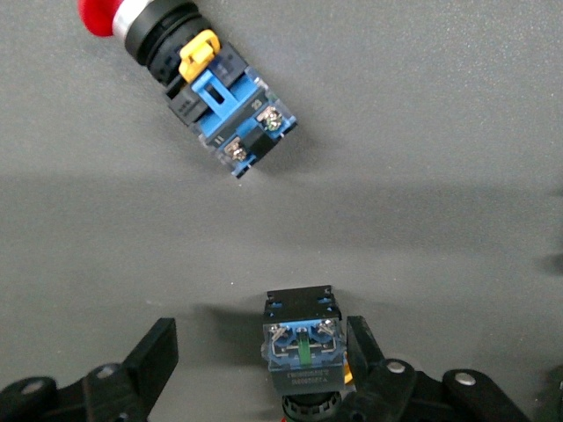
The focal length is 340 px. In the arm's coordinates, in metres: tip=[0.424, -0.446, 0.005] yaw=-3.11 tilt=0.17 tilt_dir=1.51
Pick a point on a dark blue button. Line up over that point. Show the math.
Dark blue button: at (301, 347)
Going straight down, the gripper lands at: (262, 343)
Gap right in the picture: about 0.018 m
Gap up in the picture: about 0.008 m
Picture right, in the arm's axes = (cos(yaw), sin(yaw)) = (cos(-3.11), sin(-3.11)) = (-1.000, -0.032)
Picture up, in the arm's axes = (-sin(yaw), cos(yaw)) = (0.032, -1.000)
Move = gap right * picture right + gap up * picture up = 0.018 * (-1.000, -0.032) + 0.008 * (0.032, -1.000) = (-0.018, -0.009) m
New position = tip + move = (0.424, -0.446) + (-0.018, -0.009) = (0.406, -0.455) m
Distance to move = sqrt((-0.018)^2 + (-0.009)^2) = 0.02012 m
Lined up to begin with (within 0.02 m)? 0.02012 >= 0.02, so no
